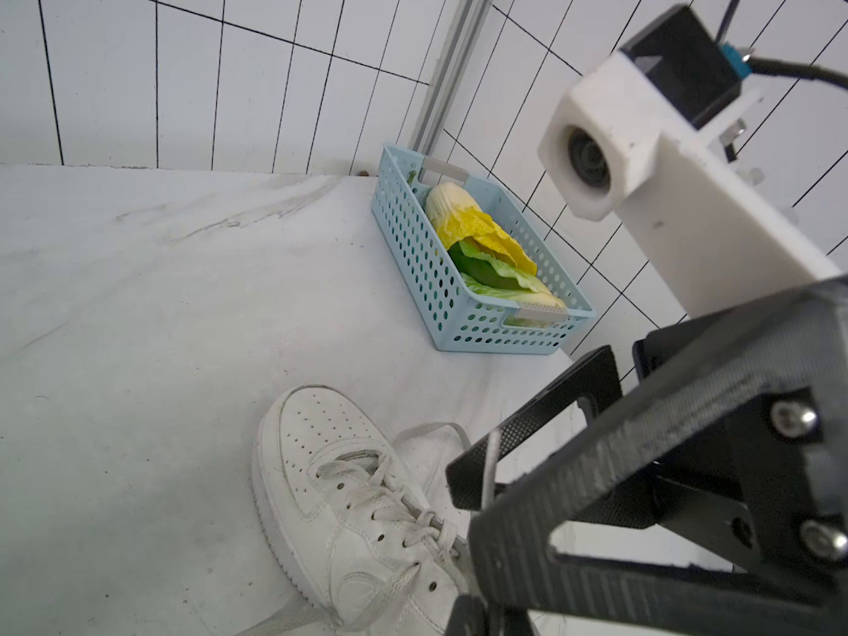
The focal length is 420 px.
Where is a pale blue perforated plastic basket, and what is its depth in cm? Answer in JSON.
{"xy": [474, 323], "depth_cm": 42.8}
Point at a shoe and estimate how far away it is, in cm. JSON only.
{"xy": [371, 558], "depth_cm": 20.0}
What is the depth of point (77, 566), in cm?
20.7
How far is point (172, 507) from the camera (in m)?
0.241
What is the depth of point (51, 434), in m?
0.235
